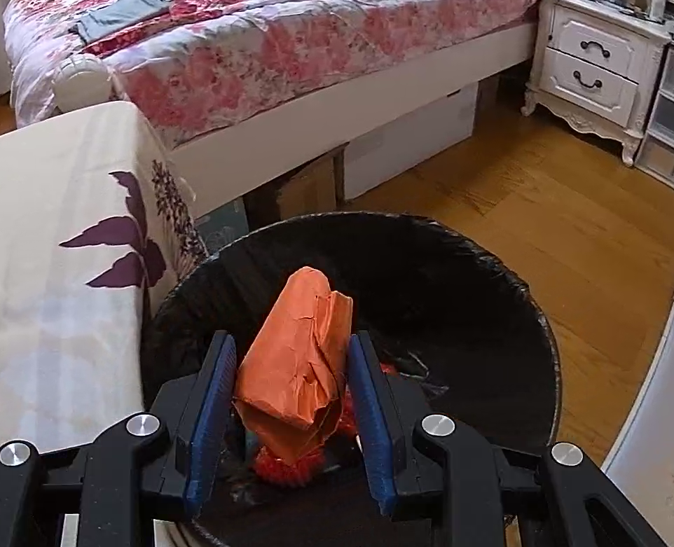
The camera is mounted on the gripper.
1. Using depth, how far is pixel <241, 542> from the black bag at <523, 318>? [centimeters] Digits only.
22.7
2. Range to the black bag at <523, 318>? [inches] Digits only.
11.2
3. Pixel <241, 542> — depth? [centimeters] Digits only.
19.2
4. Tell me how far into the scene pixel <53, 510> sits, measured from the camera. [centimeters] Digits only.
5.9
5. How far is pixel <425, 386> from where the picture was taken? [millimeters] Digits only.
357
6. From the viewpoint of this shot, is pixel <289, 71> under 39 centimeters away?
No.
